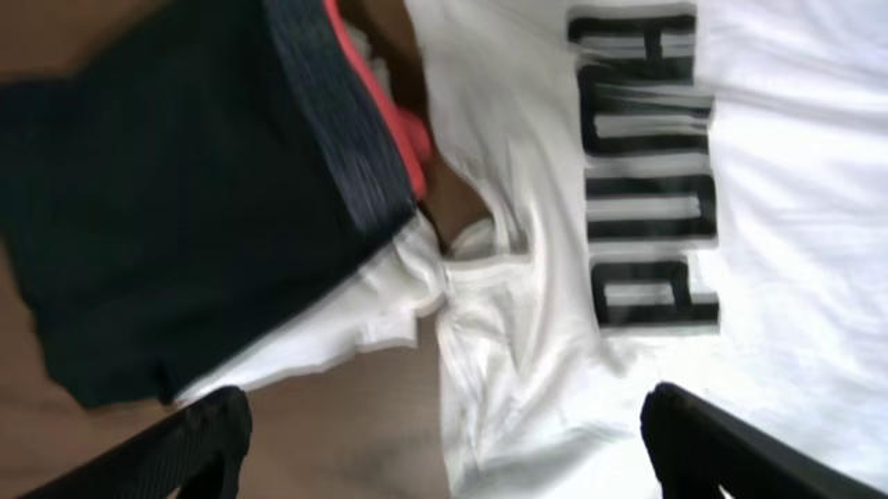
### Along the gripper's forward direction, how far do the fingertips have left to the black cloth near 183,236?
Roughly 5.2 in ahead of the tips.

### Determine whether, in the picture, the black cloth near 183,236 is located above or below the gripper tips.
In the picture, the black cloth near 183,236 is above the gripper tips.

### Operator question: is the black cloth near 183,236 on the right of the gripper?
No

